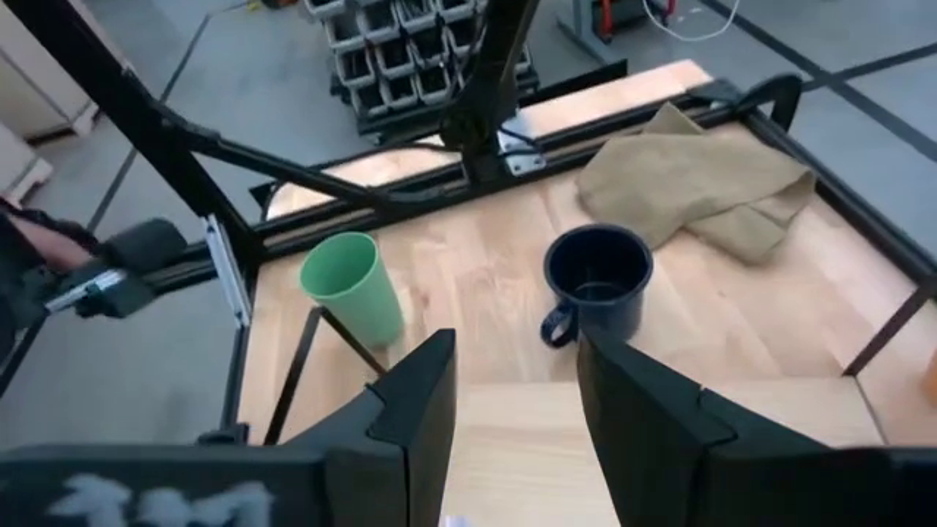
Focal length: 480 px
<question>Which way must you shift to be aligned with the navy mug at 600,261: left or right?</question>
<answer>right</answer>
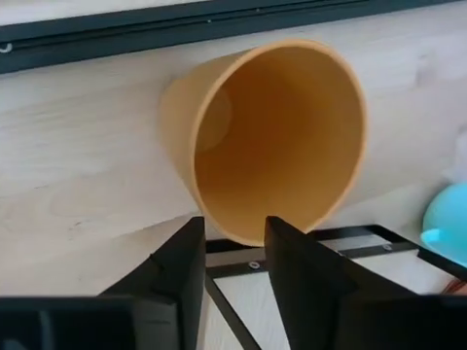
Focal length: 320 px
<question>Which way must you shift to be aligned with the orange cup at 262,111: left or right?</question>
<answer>right</answer>
